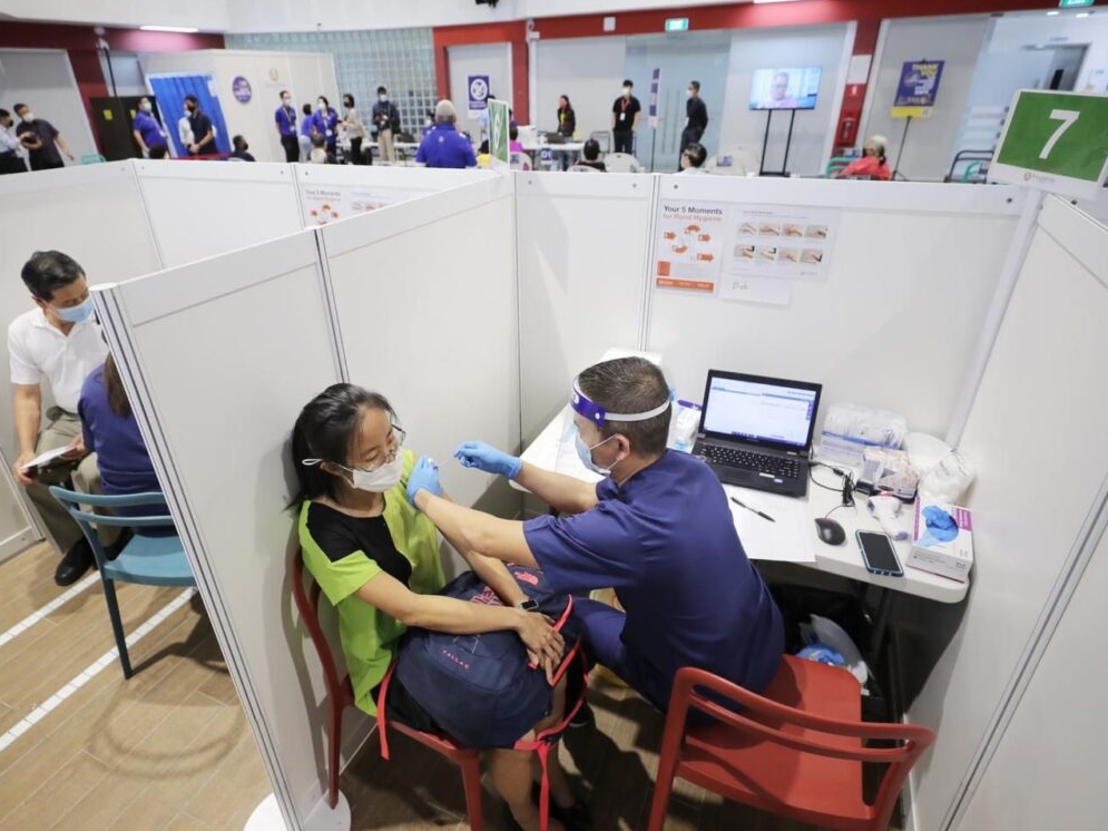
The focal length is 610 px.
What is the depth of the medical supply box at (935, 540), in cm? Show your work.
Edge pixels: (952, 505), (939, 576)
True size ≈ 19.5 cm
Size in the image = √((952 − 939)² + (576 − 505)²) = 72 px
Depth = focal length × true size / size in the image = 610 × 19.5 / 72 = 165.2 cm
